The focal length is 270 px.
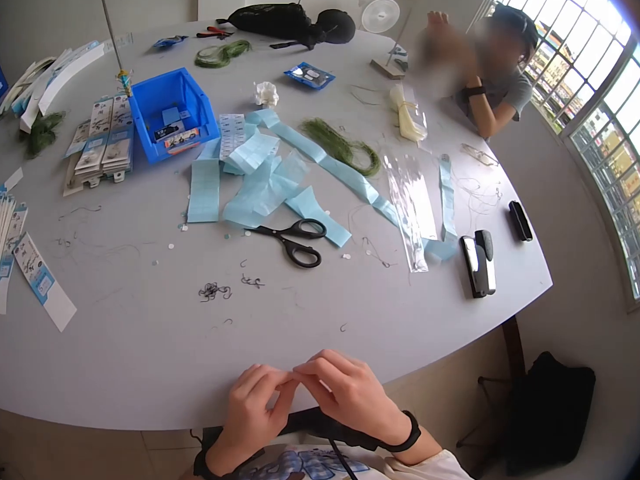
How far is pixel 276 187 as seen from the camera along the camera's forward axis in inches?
15.94

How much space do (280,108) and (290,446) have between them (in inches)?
24.92

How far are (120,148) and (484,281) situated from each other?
67.3 centimetres

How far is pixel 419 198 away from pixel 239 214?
33.7 centimetres

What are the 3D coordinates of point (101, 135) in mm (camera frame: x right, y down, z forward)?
(-399, -205, 343)

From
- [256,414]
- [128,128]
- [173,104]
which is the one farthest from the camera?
[173,104]

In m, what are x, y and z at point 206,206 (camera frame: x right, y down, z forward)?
(-0.165, -0.050, 0.363)

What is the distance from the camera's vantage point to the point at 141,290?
288 millimetres

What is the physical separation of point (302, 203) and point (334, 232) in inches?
2.57

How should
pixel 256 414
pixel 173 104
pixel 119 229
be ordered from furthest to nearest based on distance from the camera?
1. pixel 173 104
2. pixel 119 229
3. pixel 256 414

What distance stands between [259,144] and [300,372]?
0.352 metres

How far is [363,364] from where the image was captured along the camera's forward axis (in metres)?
0.246

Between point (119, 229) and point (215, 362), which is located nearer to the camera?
point (215, 362)

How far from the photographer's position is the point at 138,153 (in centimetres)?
36.8

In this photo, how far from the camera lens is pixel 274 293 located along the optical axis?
34.1 cm

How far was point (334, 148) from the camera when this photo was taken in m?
0.481

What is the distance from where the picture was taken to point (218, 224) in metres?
0.359

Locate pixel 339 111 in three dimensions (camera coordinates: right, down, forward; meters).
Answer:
(0.050, -0.285, 0.547)

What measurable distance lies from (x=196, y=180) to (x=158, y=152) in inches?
3.10

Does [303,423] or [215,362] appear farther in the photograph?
[303,423]

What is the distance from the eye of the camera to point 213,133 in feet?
1.266

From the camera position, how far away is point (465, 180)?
583 millimetres

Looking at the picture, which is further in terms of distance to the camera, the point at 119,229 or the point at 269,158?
the point at 269,158
